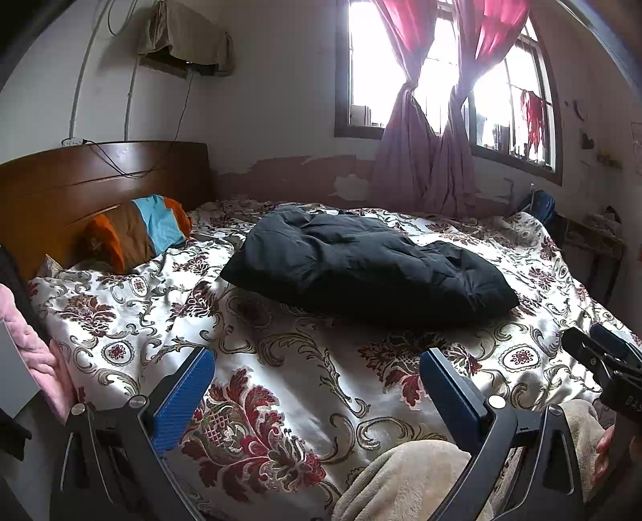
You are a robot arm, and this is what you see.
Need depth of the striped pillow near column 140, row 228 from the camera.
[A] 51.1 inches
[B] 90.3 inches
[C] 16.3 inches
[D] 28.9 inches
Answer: [D] 28.9 inches
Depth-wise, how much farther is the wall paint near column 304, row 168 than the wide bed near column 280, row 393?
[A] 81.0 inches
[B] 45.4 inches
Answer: [B] 45.4 inches
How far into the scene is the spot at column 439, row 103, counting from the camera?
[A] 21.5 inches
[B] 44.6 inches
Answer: [B] 44.6 inches
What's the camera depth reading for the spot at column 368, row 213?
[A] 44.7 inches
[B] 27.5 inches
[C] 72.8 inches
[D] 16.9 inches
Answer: [A] 44.7 inches
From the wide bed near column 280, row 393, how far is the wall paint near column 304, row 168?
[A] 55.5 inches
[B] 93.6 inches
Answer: [A] 55.5 inches
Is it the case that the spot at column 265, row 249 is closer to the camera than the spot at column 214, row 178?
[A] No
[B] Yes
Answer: [B] Yes
